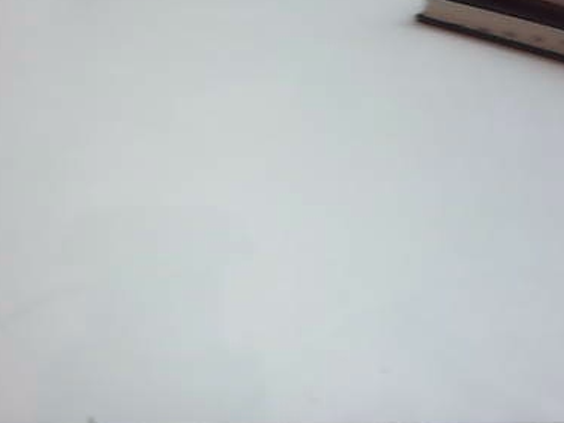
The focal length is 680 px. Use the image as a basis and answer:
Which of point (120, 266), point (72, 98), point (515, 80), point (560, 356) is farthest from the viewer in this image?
point (515, 80)

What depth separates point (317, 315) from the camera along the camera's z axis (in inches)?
11.48

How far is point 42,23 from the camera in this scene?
1.672ft

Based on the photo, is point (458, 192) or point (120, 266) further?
point (458, 192)

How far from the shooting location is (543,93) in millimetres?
453

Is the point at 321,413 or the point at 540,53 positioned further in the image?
the point at 540,53

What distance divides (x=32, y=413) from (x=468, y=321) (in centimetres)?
17.8

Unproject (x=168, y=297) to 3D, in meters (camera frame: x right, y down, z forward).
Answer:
(-0.049, 0.038, 0.294)

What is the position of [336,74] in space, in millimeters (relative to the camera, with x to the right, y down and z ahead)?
(37, -93, 464)

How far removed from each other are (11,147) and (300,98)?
180 millimetres

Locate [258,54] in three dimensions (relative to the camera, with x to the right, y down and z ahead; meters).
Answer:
(-0.017, -0.112, 0.482)

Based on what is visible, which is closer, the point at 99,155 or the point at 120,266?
the point at 120,266

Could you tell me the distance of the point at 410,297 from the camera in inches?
11.93

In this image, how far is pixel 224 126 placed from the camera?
15.95 inches

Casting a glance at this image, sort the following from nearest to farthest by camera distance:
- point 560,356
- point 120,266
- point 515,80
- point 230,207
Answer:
point 560,356, point 120,266, point 230,207, point 515,80

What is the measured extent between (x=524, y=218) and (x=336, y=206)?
0.09 metres

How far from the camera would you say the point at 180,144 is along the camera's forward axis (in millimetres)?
387

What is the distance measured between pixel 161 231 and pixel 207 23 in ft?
0.81

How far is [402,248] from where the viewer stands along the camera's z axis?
32.8 cm

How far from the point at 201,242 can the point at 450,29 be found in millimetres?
302

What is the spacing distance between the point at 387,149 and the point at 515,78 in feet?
0.43

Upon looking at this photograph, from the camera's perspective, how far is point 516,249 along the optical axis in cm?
33.1

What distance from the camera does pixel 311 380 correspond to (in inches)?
10.45
